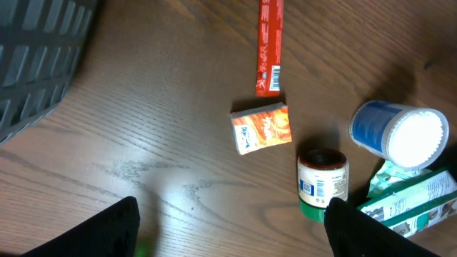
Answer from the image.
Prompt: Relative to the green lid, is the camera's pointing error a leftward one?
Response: yes

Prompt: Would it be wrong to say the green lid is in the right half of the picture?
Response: no

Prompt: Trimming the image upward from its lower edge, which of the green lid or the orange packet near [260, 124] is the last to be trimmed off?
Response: the orange packet

